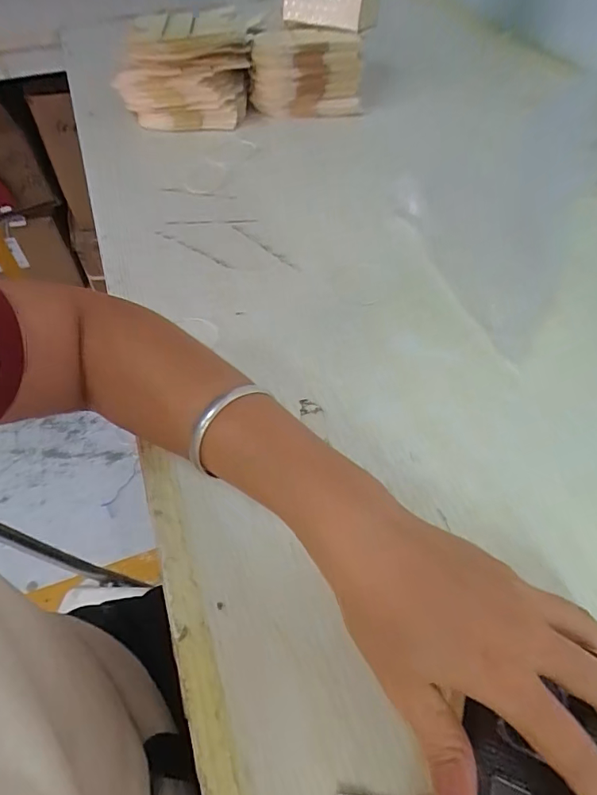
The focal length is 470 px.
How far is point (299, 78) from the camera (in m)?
0.552
